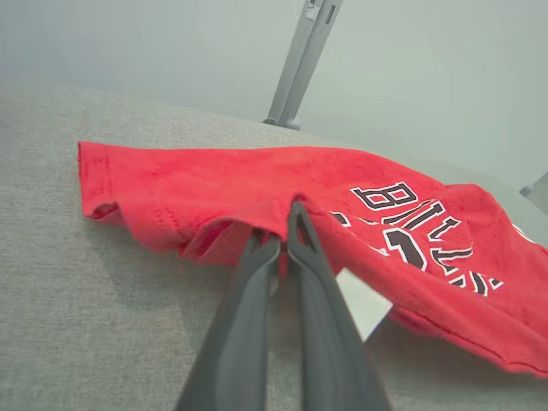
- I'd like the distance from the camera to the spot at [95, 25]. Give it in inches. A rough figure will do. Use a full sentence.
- Measured from the camera, the spot at [95, 25] is 18 inches away.
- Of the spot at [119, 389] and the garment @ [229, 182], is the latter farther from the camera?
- yes
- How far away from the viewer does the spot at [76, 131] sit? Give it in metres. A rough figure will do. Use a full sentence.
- The distance between the lens and the spot at [76, 131] is 0.23 metres.
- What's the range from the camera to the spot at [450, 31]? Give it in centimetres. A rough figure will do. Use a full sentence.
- The distance between the lens and the spot at [450, 31] is 57 centimetres.
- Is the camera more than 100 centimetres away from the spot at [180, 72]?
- no
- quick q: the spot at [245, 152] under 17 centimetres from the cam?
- no
